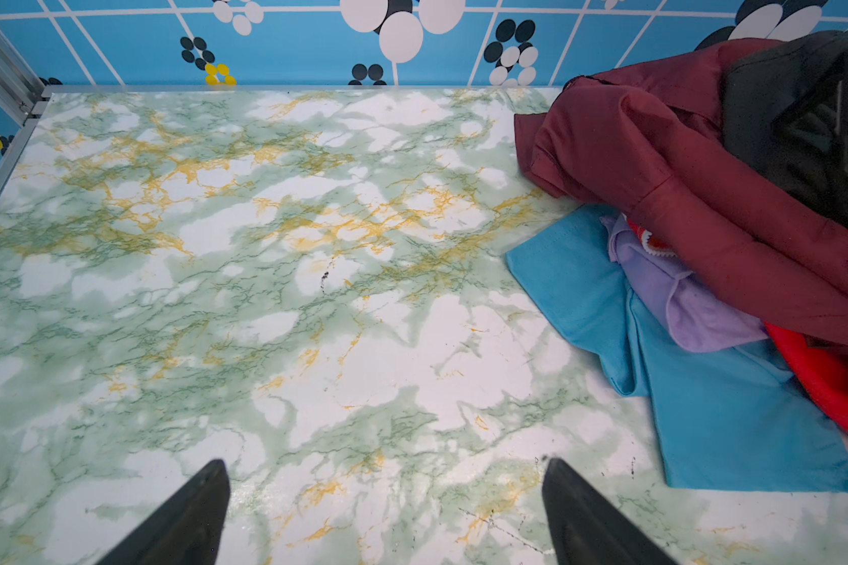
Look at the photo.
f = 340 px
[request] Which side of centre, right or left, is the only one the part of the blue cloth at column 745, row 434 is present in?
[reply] right
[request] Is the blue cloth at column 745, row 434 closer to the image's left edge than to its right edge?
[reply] no
